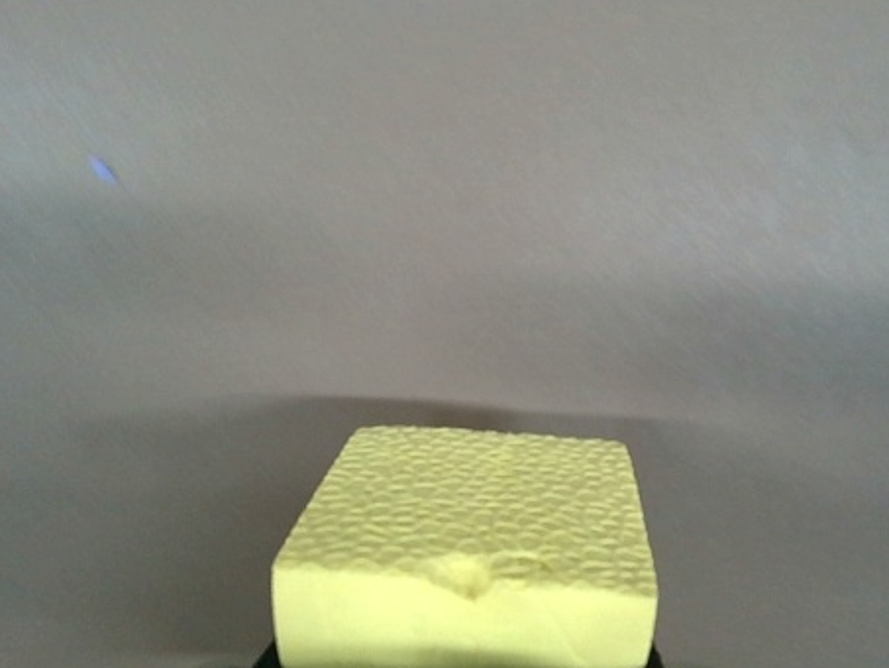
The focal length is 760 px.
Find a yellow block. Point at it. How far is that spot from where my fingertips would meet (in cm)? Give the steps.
Where the fingertips would meet: at (472, 646), depth ≈ 16.4 cm
Yellow block: at (468, 590), depth ≈ 11.6 cm
Ahead = object depth - fingertip depth = 11.6 - 16.4 = -4.8 cm
Right of the fingertips ≈ 0.2 cm
Down from the fingertips ≈ -2.7 cm
Straight-line distance = sqrt(ahead^2 + right^2 + down^2) = sqrt((-4.8)^2 + 0.2^2 + (-2.7)^2) = 5.5 cm
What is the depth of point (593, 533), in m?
0.13
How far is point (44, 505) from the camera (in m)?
0.20
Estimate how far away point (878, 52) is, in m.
0.21
